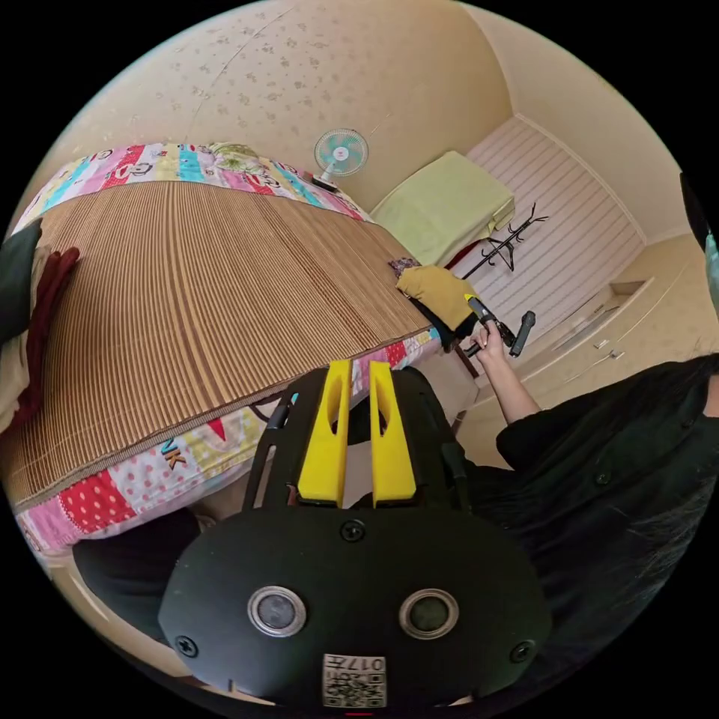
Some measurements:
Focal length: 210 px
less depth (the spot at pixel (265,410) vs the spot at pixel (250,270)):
the spot at pixel (265,410)
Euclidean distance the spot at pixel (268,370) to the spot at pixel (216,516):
72.2 centimeters
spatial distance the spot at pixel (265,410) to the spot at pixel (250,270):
31.1 centimeters
